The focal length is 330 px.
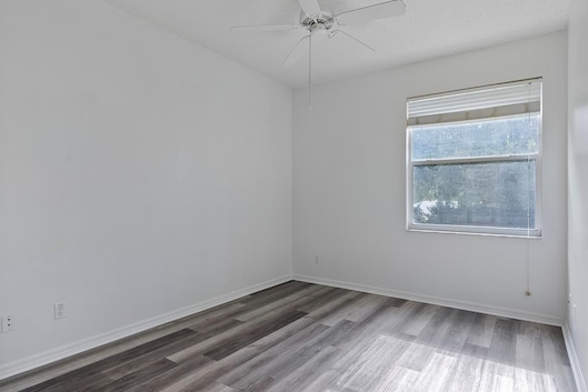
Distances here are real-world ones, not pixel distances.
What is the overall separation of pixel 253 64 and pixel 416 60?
1862mm

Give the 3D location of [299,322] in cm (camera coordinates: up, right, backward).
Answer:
(-122, 6, -312)

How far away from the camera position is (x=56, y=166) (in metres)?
2.48

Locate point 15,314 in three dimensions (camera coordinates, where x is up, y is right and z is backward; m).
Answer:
(-0.79, -1.85, -2.26)

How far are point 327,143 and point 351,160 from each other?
0.43 meters

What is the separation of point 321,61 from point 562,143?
8.31ft

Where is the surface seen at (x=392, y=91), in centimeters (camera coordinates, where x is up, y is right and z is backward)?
(125, 119, -391)

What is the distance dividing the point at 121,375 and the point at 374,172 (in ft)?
10.4

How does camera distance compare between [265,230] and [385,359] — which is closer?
[385,359]

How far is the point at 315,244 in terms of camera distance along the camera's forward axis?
178 inches

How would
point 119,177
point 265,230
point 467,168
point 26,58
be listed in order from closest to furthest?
point 26,58 < point 119,177 < point 467,168 < point 265,230

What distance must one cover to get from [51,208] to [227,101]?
2038 millimetres

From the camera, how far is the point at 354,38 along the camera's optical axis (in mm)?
3052

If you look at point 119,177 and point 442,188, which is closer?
point 119,177

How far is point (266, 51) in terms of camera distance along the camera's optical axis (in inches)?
140

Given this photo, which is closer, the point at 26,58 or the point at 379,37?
the point at 26,58

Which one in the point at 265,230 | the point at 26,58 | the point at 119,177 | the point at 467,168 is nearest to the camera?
the point at 26,58

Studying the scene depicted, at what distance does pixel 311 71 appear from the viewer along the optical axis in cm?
409

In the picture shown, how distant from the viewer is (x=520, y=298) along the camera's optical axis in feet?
10.1

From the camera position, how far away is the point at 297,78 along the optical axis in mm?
4362

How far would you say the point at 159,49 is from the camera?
313 centimetres

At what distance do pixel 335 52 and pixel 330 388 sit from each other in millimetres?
3107

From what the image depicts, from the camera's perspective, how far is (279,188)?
4573 millimetres
